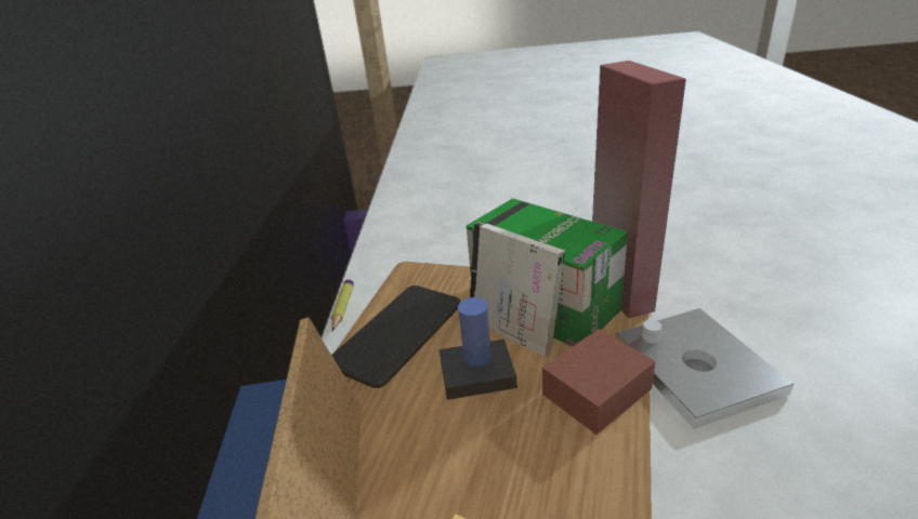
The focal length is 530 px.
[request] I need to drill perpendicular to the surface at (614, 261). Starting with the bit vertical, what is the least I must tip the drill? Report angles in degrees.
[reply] 90
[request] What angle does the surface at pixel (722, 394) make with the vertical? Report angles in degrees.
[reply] 90
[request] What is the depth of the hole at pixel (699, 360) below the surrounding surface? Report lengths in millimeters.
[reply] 11
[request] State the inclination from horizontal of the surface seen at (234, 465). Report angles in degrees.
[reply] 0
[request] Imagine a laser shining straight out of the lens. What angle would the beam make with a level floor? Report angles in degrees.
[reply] 31
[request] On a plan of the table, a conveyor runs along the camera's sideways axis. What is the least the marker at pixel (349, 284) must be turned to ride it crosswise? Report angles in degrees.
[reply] 4
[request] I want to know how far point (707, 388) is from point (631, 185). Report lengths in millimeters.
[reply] 182
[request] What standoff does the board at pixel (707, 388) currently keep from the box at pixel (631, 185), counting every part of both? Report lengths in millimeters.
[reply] 24
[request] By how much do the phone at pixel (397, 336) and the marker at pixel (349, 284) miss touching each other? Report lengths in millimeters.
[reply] 26
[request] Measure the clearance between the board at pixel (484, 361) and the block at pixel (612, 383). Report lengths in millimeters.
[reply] 23
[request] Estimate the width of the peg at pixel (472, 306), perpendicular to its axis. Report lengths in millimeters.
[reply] 25
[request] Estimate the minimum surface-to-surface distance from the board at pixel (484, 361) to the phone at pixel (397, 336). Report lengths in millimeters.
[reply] 26
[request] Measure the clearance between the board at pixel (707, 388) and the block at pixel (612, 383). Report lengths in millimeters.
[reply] 4
